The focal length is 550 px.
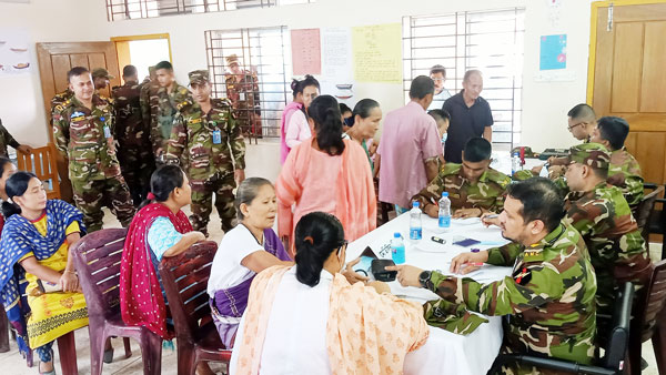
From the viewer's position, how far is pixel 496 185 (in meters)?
3.25

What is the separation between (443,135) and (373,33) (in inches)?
54.4

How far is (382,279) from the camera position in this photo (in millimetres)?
2295

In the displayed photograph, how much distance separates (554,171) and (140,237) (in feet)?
9.49

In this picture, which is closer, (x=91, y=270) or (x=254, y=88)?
(x=91, y=270)

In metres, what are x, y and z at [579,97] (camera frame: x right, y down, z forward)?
(2.15, -0.79, 4.79)

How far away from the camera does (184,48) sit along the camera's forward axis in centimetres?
661

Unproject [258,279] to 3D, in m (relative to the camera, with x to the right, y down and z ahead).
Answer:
(-0.25, 0.30, 1.82)

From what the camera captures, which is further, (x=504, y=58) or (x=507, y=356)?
(x=504, y=58)

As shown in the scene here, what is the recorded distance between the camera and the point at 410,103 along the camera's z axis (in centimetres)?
390

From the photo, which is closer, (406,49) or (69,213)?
(69,213)

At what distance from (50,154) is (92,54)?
4.62ft

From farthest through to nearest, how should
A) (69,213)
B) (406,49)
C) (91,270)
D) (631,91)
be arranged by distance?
1. (406,49)
2. (631,91)
3. (69,213)
4. (91,270)

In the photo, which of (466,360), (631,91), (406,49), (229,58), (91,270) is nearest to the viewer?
(466,360)

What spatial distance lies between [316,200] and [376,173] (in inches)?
77.3

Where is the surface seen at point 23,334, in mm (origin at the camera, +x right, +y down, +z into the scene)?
(-1689, 804, 3008)

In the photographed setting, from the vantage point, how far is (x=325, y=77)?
19.5ft

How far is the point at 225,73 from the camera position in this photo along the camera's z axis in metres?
6.51

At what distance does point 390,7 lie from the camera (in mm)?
5434

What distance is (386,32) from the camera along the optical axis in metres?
5.51

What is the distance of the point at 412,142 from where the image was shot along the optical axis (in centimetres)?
388

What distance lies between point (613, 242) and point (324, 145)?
4.72ft

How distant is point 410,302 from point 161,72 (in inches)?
170
